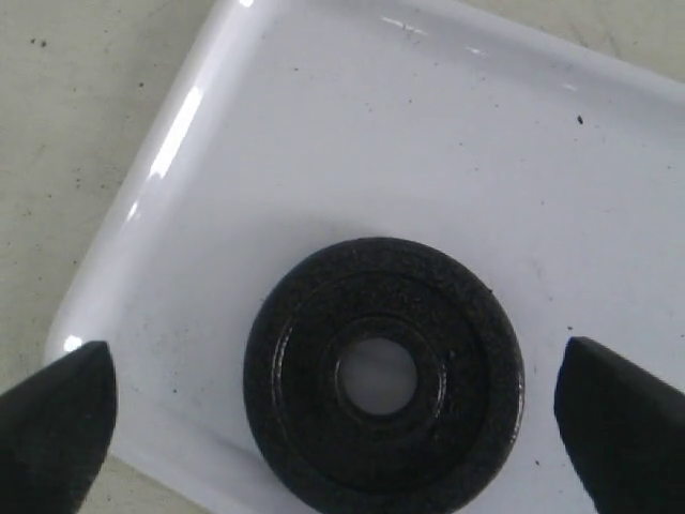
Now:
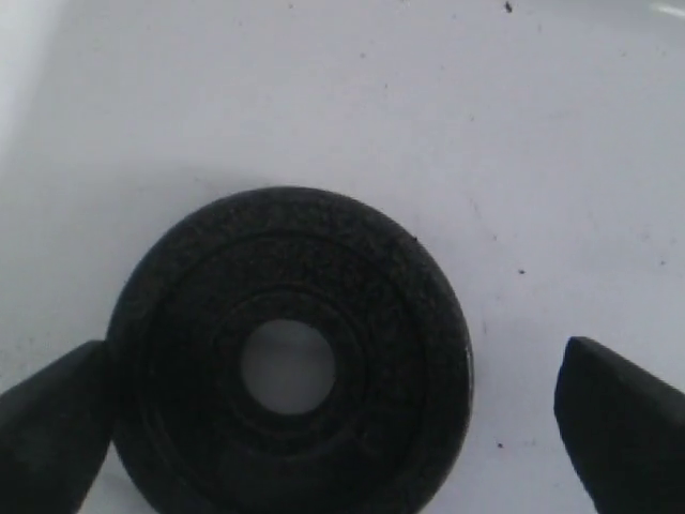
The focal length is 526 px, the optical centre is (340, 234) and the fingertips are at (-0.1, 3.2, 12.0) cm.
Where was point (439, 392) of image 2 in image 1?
[497, 408]
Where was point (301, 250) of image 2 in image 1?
[400, 287]
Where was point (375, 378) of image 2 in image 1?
[448, 393]
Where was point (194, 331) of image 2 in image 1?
[314, 338]
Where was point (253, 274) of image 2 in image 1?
[362, 301]
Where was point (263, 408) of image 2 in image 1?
[358, 402]
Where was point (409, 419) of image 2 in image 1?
[471, 426]
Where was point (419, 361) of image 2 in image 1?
[484, 383]
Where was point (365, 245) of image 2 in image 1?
[452, 291]
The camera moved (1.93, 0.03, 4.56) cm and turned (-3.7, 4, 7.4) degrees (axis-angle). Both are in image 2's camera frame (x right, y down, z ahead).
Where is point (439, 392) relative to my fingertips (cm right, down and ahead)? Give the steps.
In image 1: (497, 408)
Lens distortion: small
Corrected for the turn = (497, 408) rotated by (3.7, -4, -7.4) degrees = (474, 350)
Disparity in y = 350 - 392 = -42 px
Pixels from centre = 350 - 234 = 116 px
Depth = (focal length * move down - pixels from centre * move ahead) / disparity = (526 * 0.03 - 116 * 4.56) / (-42) = (15.78 - 528.96) / (-42) = -513.18 / (-42) = 12.2 cm
Right of the camera = (x - centre x) * depth / focal length = (439 - 340) * 12.2 / 526 = 2.3 cm
Down from the camera = (y - centre y) * depth / focal length = (392 - 234) * 12.2 / 526 = 3.7 cm
From the fingertips = (right, down, depth) - fingertips = (2.3, 3.7, 12.2) - (-0.1, 3.2, 12.0) = (2.4, 0.5, 0.2) cm
Would the fingertips close on that exact spot? maybe
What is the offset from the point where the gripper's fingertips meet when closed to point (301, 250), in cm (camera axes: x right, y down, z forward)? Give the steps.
In image 1: (400, 287)
Lens distortion: small
Corrected for the turn = (400, 287) rotated by (3.7, -4, -7.4) degrees = (367, 247)
Disparity in x = 367 - 301 = 66 px
Pixels from centre = 367 - 340 = 27 px
Depth = (focal length * move right - pixels from centre * move ahead) / disparity = (526 * 1.93 - 27 * 4.56) / 66 = (1015.18 - 123.12) / 66 = 892.06 / 66 = 13.5 cm
Right of the camera = (x - centre x) * depth / focal length = (301 - 340) * 13.5 / 526 = -1.0 cm
Down from the camera = (y - centre y) * depth / focal length = (250 - 234) * 13.5 / 526 = 0.4 cm
From the fingertips = (right, down, depth) - fingertips = (-1.0, 0.4, 13.5) - (-0.1, 3.2, 12.0) = (-0.9, -2.8, 1.5) cm
Would the fingertips close on that exact spot? no
